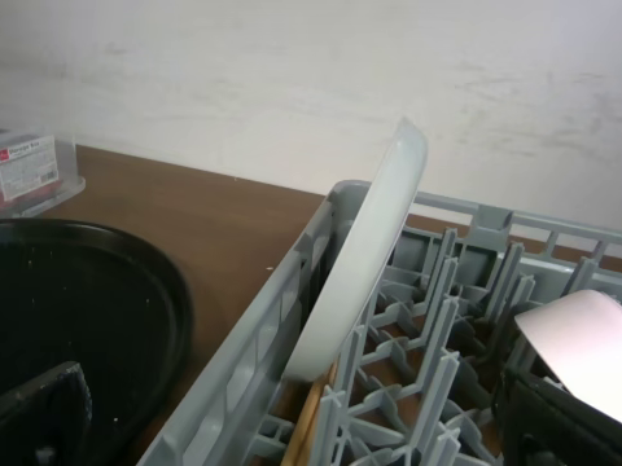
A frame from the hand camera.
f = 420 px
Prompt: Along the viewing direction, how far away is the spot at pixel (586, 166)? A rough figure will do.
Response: Depth: 541 mm.

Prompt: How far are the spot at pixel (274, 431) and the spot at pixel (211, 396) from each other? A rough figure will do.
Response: That's roughly 96 mm.

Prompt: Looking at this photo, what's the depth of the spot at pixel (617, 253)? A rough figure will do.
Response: About 569 mm from the camera.

